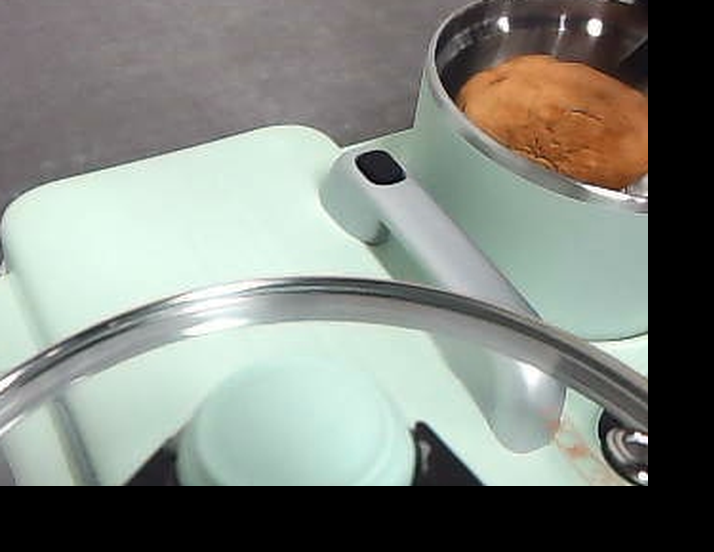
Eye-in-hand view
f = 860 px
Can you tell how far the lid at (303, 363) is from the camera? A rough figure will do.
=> I'd estimate 12 cm.
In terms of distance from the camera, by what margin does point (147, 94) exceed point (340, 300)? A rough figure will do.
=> My estimate is 38 cm.
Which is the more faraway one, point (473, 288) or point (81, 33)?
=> My answer is point (81, 33).
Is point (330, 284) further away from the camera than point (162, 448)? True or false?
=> True.
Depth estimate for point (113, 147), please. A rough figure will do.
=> Close to 54 cm.
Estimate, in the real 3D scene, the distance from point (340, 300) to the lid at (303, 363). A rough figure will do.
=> About 8 cm.
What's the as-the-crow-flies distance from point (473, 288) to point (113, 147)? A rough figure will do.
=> Roughly 30 cm.
